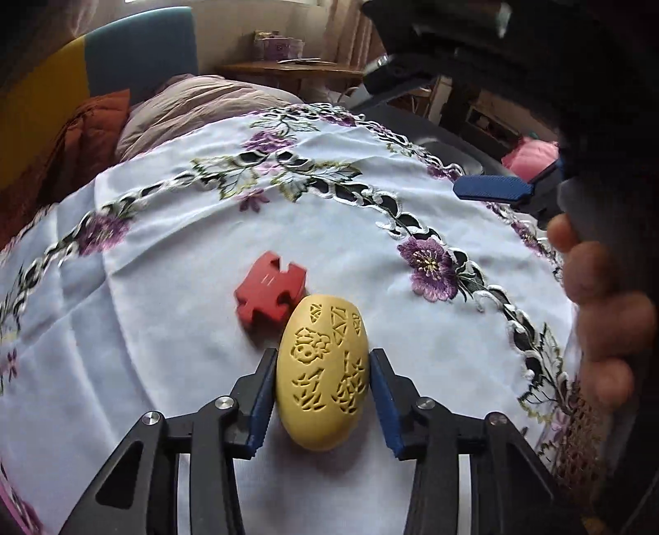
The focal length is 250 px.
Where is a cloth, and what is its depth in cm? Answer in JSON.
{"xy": [124, 329], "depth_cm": 11.8}
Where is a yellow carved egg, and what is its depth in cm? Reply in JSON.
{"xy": [323, 350], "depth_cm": 10.3}
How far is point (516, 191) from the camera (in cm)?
11.0
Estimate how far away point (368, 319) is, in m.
0.148
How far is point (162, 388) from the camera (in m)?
0.105
